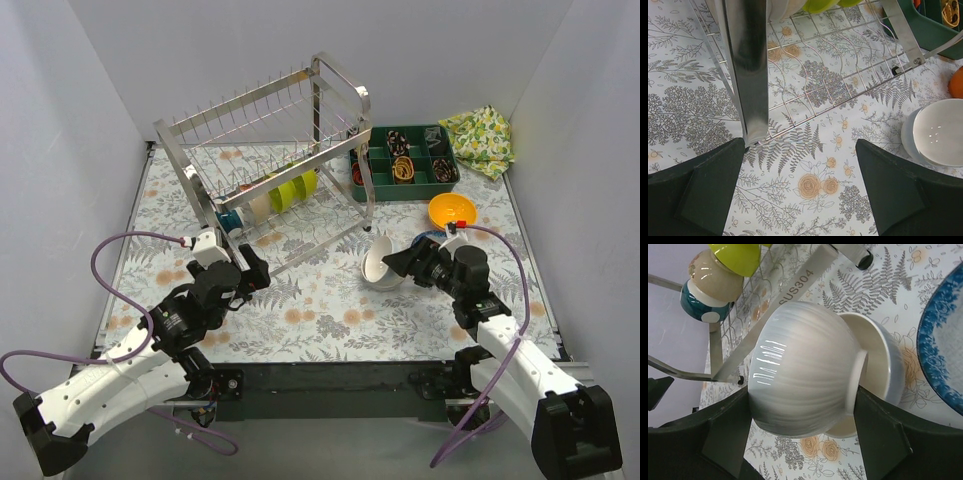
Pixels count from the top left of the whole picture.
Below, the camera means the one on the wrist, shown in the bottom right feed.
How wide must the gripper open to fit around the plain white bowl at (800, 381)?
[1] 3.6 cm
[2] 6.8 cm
2
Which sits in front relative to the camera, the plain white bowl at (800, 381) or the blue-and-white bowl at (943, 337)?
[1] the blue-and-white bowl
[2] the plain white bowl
2
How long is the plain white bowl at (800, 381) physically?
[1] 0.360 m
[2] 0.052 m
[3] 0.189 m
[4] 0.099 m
4
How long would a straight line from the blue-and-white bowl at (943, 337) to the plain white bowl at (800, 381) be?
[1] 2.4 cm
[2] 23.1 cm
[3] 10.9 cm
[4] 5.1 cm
3
